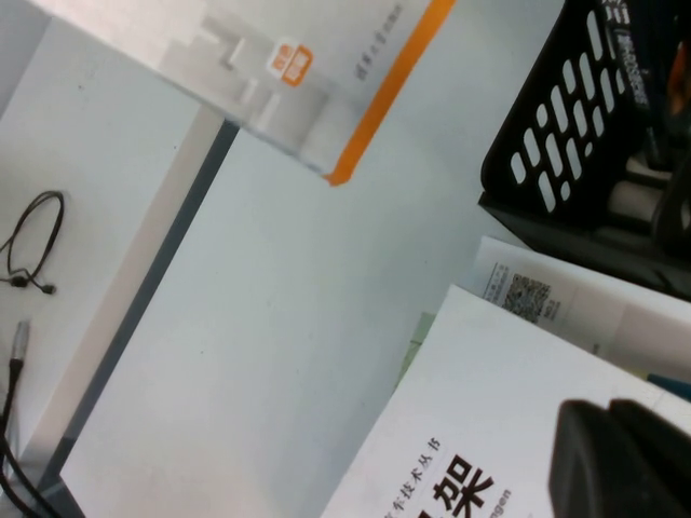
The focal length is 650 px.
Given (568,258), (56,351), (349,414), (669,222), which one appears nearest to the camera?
(669,222)

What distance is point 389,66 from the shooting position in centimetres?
22.6

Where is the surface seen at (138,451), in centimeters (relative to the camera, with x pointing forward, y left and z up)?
(56.8, 17.6, -15.4)

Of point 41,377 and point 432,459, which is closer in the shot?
point 432,459

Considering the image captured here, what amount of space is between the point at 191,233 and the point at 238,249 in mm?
78

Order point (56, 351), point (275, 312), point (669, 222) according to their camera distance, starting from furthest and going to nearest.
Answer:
point (56, 351)
point (275, 312)
point (669, 222)

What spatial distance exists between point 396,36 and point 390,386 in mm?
254

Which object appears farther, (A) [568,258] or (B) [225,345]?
(B) [225,345]

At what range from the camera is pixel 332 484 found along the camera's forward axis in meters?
0.429

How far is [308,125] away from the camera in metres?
0.232

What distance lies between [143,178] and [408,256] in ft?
1.351

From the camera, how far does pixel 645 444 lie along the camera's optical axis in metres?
0.097

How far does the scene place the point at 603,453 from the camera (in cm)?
9.5

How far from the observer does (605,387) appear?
0.837 feet

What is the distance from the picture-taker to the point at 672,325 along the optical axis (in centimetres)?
28.2

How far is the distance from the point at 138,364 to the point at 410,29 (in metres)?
0.473

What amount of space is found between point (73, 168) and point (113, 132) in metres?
0.086

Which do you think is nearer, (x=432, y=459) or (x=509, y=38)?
(x=432, y=459)

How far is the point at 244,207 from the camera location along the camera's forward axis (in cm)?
59.0

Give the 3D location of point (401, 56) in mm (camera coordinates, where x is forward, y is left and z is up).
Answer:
(225, -20, 74)

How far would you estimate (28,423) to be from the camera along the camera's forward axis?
719 millimetres

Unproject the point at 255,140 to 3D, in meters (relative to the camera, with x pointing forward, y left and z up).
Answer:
(0.614, 0.082, 0.124)

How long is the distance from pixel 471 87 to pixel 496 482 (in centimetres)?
29.6
